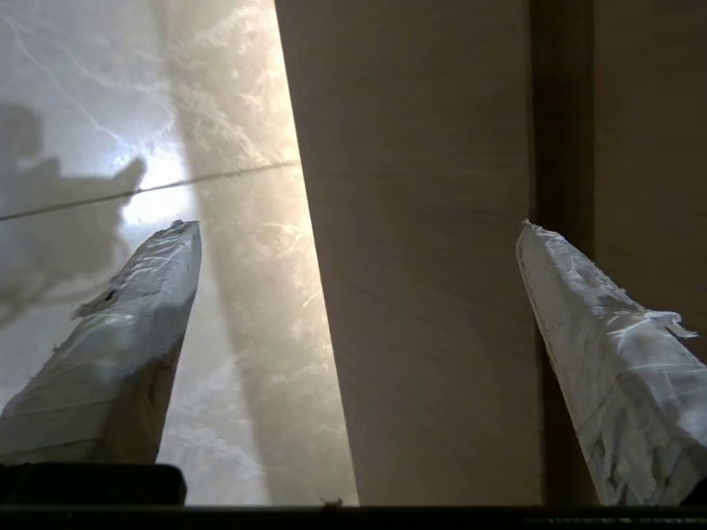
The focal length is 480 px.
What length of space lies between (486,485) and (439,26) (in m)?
0.250

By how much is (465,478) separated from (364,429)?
126 millimetres

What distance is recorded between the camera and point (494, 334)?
240 mm

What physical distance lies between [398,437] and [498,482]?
101 millimetres

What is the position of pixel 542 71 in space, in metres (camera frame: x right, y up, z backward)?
(0.069, 0.071, -0.178)

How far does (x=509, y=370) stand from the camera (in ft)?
0.780

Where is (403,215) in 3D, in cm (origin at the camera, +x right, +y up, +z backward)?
(2.8, 2.9, -27.4)

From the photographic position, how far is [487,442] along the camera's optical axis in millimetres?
268

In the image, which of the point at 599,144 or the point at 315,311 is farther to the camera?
the point at 315,311

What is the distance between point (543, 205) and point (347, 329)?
21.8 cm

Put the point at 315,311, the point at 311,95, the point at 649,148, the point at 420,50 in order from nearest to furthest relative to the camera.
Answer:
the point at 649,148 < the point at 420,50 < the point at 311,95 < the point at 315,311

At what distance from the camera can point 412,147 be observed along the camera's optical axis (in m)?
0.254

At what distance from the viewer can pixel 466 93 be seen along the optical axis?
0.212 meters

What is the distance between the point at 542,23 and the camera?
0.586 feet

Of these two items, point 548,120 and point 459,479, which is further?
point 459,479

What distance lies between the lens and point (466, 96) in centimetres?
21.2

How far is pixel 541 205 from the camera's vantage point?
7.73 inches

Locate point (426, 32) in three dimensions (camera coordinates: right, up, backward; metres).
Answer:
(0.035, 0.112, -0.231)

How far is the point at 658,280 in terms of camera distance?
0.178 meters

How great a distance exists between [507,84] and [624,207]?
0.065 m

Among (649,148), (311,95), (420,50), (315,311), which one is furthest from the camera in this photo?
(315,311)
